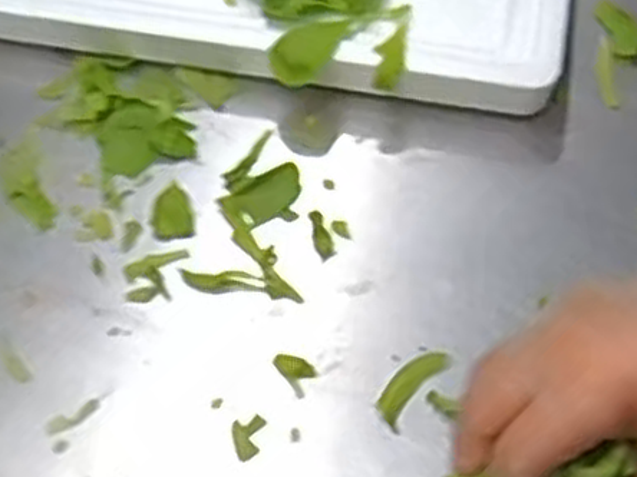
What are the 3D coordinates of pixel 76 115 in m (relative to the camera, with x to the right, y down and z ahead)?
(-0.132, -0.068, 0.543)

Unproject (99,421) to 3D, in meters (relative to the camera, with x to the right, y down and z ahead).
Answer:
(-0.104, 0.087, 0.487)

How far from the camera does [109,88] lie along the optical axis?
54.9cm

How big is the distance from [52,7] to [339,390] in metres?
0.26

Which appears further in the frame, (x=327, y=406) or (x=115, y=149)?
(x=115, y=149)

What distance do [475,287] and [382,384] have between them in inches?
2.78

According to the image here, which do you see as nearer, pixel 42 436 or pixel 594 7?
pixel 42 436

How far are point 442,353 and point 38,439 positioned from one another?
0.647 ft

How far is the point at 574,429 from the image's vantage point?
0.35 m

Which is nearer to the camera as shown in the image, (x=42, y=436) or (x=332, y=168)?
(x=42, y=436)

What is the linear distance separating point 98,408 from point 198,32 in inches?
7.83

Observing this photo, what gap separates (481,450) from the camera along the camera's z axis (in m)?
0.38

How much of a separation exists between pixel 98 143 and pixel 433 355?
8.50 inches

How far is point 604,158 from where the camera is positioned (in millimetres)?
534

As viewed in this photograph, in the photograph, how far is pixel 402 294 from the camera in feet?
1.66

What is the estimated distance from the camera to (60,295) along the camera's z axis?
1.672ft

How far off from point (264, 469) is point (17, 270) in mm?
163

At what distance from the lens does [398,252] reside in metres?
0.51

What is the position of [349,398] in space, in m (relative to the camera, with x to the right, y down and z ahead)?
(0.015, 0.076, 0.483)

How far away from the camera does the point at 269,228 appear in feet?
1.71

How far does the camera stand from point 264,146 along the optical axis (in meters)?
0.54
